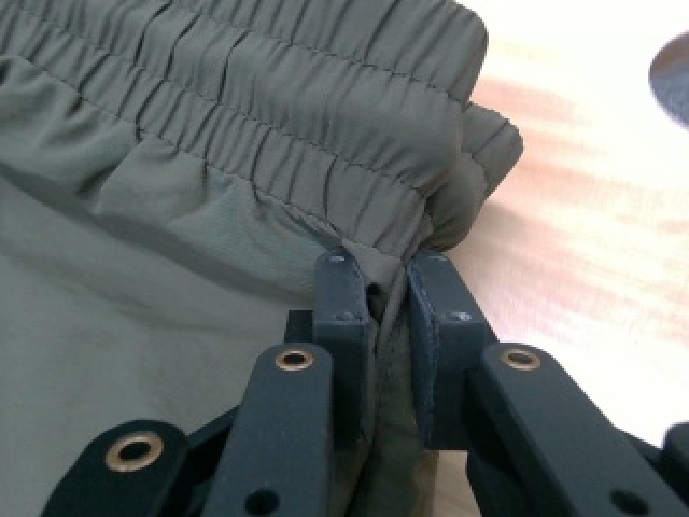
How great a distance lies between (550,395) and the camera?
62 millimetres

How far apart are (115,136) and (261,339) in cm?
6.1

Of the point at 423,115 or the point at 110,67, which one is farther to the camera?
the point at 110,67

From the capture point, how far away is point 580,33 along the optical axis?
0.160 meters

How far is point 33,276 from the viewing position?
12.4 centimetres

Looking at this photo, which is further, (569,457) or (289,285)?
(289,285)

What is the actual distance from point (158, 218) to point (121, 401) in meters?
0.040

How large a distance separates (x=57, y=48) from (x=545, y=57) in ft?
0.491

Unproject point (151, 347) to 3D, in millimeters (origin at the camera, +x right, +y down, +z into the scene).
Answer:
(-42, 20, 102)

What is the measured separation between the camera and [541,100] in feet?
0.499

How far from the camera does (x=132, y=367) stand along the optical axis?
0.100 metres

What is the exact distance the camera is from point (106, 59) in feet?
0.385

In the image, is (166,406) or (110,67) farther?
(110,67)

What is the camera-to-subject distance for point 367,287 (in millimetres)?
91

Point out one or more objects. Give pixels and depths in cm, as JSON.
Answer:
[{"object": "trousers", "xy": [386, 283], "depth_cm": 9.1}, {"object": "gathered waistband", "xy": [242, 119], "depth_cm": 10.0}]

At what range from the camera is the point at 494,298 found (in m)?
0.129

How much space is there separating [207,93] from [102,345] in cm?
6.2

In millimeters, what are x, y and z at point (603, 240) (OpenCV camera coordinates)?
(71, -5, 128)
